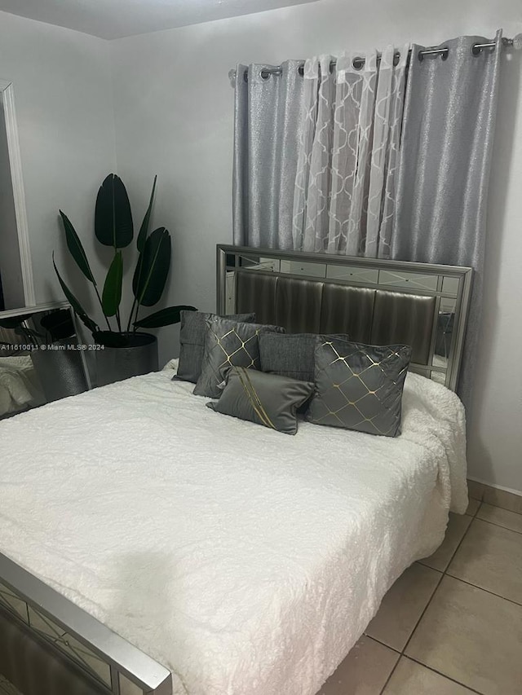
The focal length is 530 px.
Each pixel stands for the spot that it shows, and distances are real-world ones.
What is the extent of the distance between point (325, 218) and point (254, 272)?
514mm

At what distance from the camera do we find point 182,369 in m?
2.88

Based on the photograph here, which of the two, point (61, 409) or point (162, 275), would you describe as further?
point (162, 275)

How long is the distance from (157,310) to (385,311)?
1800 millimetres

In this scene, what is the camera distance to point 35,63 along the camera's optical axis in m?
3.15

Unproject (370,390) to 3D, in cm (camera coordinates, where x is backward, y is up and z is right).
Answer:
(-222, -18, 46)

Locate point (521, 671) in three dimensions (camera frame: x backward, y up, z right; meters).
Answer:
(-1.82, -1.11, 0.89)

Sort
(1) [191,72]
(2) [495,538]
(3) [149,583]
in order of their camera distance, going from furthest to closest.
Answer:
(1) [191,72] > (2) [495,538] > (3) [149,583]

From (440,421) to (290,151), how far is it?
160 cm

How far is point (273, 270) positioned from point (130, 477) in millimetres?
1528

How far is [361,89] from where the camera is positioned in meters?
2.59

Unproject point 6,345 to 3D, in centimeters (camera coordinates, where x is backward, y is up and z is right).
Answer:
(-326, 1, -157)

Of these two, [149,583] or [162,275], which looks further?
[162,275]

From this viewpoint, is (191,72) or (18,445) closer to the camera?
(18,445)

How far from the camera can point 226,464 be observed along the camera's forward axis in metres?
1.99

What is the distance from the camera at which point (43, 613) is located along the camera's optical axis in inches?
45.0

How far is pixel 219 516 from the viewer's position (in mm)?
1663

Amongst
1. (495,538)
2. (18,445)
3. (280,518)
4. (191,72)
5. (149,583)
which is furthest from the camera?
(191,72)

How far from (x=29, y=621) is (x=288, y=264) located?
84.3 inches

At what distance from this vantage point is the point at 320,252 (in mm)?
2883

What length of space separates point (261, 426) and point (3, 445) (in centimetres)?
105

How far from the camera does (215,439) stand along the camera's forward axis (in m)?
2.19

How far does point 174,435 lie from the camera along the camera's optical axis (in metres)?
2.21
